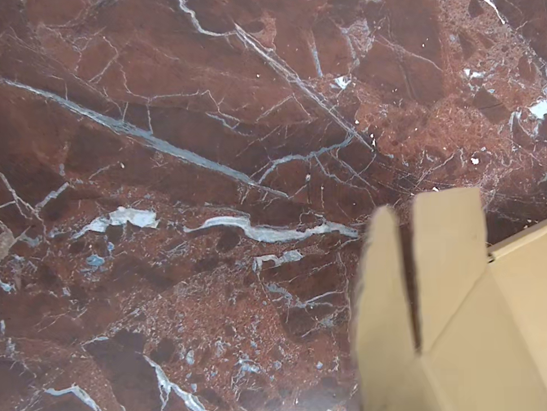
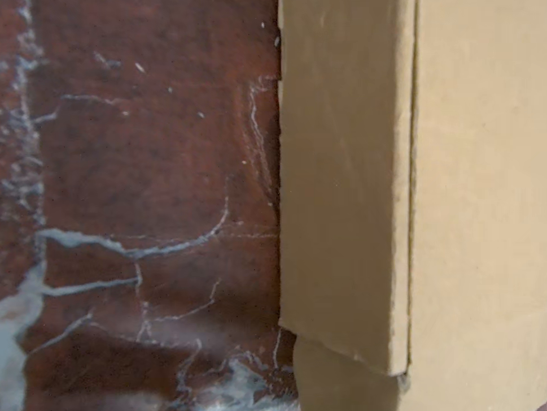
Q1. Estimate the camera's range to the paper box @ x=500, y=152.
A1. 4.1 inches

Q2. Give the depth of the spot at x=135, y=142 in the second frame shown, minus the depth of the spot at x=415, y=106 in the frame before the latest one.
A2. -7.9 inches

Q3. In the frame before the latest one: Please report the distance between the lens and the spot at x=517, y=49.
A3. 12.4 inches

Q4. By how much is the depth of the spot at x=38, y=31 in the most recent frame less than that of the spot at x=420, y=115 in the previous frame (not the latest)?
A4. 8.1 inches

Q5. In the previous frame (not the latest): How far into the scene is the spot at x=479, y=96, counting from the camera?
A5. 12.0 inches

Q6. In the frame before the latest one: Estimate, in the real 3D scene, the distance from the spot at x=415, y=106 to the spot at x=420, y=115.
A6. 0.3 inches

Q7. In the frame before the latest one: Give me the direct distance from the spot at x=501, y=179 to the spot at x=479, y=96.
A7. 2.7 inches

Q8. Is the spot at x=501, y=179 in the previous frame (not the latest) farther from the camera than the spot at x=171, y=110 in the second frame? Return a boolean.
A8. true

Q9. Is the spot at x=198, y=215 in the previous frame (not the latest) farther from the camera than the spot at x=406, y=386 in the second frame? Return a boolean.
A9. true

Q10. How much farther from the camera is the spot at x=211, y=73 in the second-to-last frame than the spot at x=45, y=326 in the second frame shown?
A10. 8.8 inches

